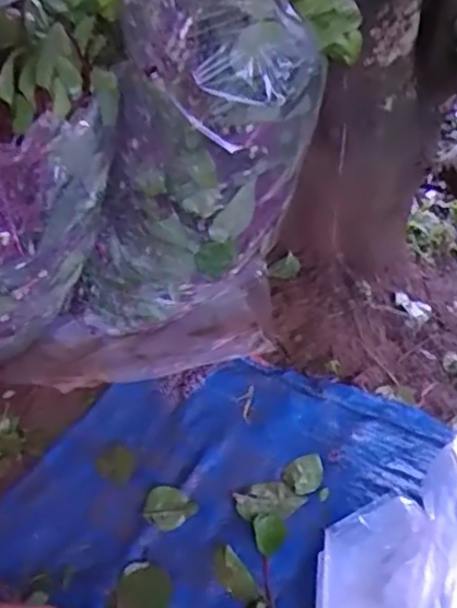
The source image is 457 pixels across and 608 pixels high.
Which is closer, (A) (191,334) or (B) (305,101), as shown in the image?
(B) (305,101)

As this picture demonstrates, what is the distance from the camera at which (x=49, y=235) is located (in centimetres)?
70.1

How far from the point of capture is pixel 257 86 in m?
0.737

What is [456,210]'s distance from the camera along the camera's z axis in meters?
1.728

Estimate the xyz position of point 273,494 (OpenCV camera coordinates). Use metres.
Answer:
(0.053, 0.224, 0.797)

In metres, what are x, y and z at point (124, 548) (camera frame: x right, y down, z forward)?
(-0.119, 0.278, 0.769)

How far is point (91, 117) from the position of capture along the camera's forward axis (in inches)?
27.35

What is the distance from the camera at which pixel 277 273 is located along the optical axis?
3.697 ft

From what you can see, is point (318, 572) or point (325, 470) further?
point (325, 470)

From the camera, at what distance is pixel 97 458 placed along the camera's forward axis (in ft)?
2.800

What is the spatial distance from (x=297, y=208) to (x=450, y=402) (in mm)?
382

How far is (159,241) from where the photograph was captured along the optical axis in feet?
2.855

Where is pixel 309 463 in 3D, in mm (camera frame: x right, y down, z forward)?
(98, 192, 823)

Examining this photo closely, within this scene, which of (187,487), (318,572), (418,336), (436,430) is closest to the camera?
(318,572)

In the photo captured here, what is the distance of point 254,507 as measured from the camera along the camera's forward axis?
78.2 cm

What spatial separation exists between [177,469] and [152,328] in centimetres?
23.3

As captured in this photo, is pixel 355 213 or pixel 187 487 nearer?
pixel 187 487

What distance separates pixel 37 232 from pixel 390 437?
0.507m

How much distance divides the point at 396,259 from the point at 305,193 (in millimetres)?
246

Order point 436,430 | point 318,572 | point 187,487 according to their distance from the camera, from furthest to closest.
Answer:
point 436,430 → point 187,487 → point 318,572

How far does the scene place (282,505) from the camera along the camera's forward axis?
0.786m

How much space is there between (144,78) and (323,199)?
46.6cm

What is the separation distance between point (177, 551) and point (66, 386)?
0.289 metres
